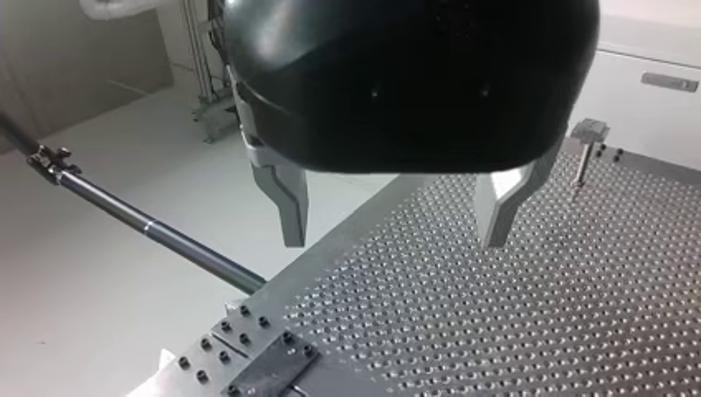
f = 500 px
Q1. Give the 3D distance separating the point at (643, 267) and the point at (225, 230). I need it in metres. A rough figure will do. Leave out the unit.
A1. 1.48

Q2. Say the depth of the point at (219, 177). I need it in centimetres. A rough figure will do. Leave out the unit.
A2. 215

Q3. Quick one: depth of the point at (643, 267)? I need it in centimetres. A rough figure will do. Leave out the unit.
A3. 66

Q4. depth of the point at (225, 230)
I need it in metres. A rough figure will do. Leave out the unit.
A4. 1.86

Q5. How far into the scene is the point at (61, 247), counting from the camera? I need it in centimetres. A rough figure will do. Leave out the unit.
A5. 180

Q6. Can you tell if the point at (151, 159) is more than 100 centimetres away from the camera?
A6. yes

